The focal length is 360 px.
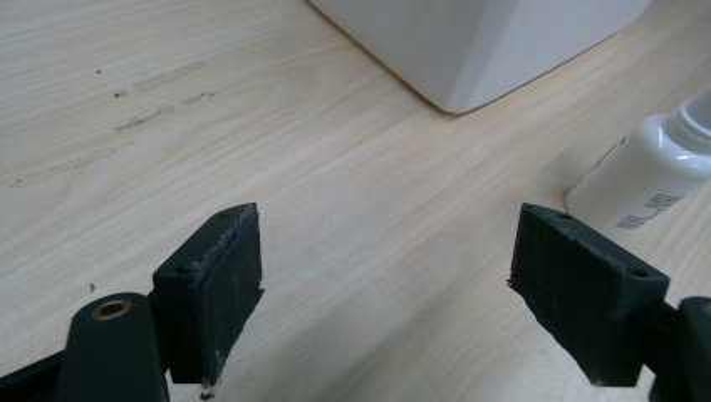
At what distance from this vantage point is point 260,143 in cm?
17.9

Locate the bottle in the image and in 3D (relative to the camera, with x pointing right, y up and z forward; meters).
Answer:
[651, 171], at (0.109, 0.011, 0.132)

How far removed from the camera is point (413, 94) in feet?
0.69

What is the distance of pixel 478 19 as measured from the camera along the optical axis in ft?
0.50

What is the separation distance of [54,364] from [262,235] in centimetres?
9.5

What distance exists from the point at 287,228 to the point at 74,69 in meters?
0.15

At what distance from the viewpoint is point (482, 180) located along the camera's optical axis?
180 millimetres

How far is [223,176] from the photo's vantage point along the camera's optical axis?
0.17 m

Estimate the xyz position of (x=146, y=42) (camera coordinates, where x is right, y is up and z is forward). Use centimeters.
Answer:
(-12.3, 9.4, 21.4)

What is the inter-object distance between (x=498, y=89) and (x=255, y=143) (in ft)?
0.43

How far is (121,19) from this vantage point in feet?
0.74

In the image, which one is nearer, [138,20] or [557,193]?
[557,193]

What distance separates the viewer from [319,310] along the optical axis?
5.36 inches

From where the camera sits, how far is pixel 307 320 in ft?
0.44

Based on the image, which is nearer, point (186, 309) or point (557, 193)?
point (186, 309)

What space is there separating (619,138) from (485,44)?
0.371ft

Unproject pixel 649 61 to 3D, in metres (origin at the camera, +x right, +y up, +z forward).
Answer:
(0.214, 0.101, 0.260)

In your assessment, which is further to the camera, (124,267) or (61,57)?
(61,57)
